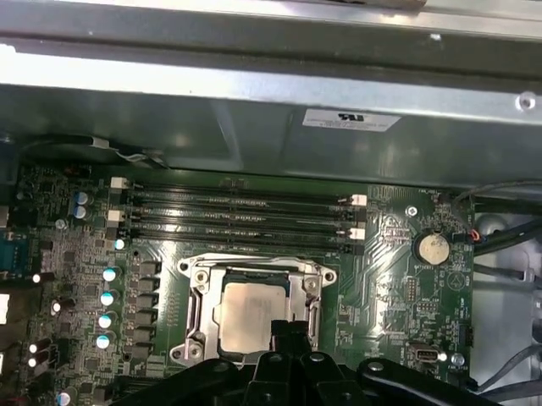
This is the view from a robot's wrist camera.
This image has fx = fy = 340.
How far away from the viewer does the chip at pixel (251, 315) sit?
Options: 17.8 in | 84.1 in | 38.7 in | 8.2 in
8.2 in
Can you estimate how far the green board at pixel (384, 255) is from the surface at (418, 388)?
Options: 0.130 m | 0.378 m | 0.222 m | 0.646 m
0.130 m
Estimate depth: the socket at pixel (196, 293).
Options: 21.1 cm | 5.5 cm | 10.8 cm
21.1 cm
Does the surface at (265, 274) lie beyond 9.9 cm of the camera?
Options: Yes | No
Yes
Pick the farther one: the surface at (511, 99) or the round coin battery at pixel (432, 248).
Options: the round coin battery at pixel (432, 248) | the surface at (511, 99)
the round coin battery at pixel (432, 248)
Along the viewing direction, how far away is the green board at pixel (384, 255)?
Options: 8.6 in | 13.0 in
8.6 in
